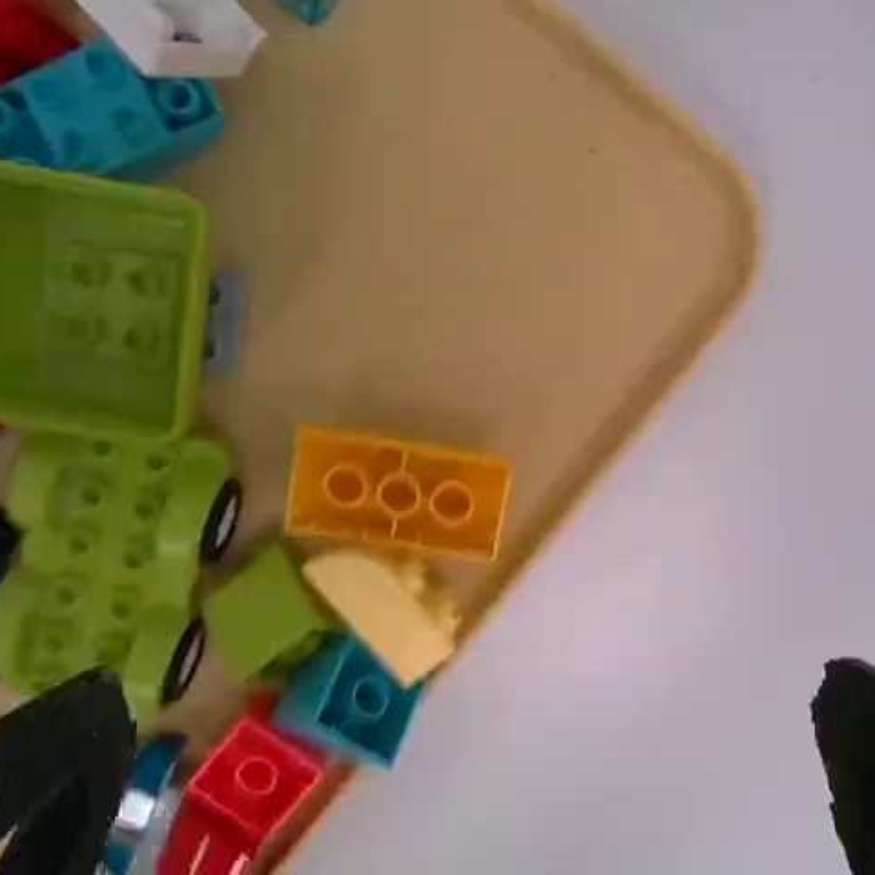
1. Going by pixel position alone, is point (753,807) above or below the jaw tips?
In the picture, point (753,807) is below the jaw tips.
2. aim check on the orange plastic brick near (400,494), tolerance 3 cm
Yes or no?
no
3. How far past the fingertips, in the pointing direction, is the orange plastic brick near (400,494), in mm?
The orange plastic brick near (400,494) is 119 mm ahead.
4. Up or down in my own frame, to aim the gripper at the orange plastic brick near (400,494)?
In the gripper's own frame, pointing straight at the orange plastic brick near (400,494) requires the gripper to move down.
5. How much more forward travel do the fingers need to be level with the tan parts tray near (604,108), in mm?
176 mm in the pointing direction.
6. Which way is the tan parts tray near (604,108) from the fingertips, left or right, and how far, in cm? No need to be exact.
Roughly 4 cm right for the tan parts tray near (604,108).
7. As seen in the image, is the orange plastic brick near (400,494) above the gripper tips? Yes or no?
Yes.
